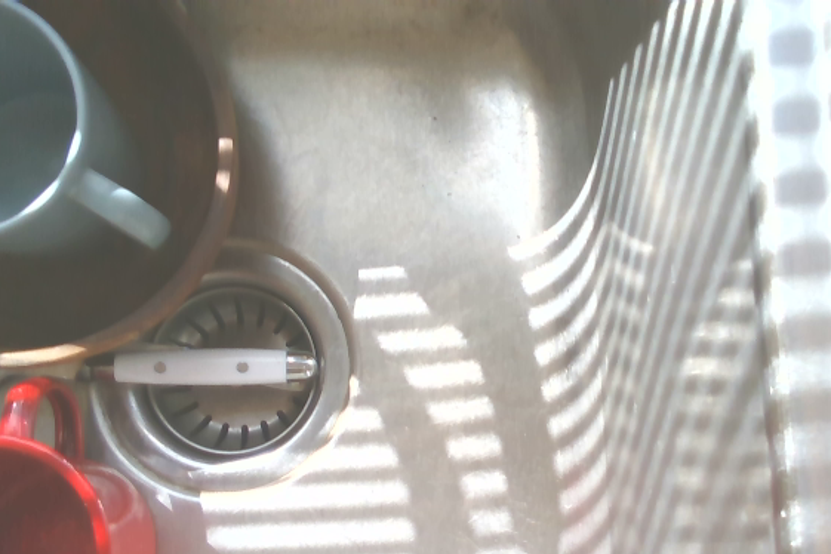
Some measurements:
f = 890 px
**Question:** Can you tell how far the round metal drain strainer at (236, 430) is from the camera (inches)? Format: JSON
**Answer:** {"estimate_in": 16.7}

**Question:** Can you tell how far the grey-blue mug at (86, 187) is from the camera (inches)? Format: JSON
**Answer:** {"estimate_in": 12.5}

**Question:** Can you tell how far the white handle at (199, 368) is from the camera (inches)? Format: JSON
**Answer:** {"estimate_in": 15.5}

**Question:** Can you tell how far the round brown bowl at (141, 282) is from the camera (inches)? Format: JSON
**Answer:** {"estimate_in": 14.7}

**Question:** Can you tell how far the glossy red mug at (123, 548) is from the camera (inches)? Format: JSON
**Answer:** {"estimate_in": 13.4}

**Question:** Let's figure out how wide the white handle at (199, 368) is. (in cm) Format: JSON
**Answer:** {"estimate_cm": 1.6}

